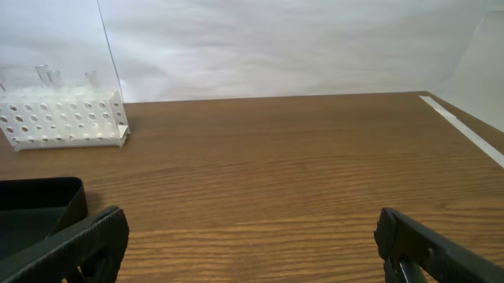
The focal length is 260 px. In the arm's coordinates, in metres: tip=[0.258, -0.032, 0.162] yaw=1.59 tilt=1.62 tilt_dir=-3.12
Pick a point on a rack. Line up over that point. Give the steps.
Rack: at (64, 118)
Going straight down, the gripper lands: below the picture
Error right in the picture: about -0.321 m
Error up in the picture: about 0.282 m
Picture right, in the arm's axes = (cos(yaw), sin(yaw)) = (cos(1.59), sin(1.59)) = (-0.019, 1.000)
Picture up, in the arm's axes = (-sin(yaw), cos(yaw)) = (-1.000, -0.019)
Move = error right * picture right + error up * picture up = -0.321 * (-0.019, 1.000) + 0.282 * (-1.000, -0.019) = (-0.276, -0.326) m
Target = tip + move = (0.258, -0.032) + (-0.276, -0.326) = (-0.018, -0.358) m
Length of the move = sqrt((-0.276)^2 + (-0.326)^2) = 0.427 m
Lined up before the move (within 0.02 m)? 0.427 >= 0.02, so no
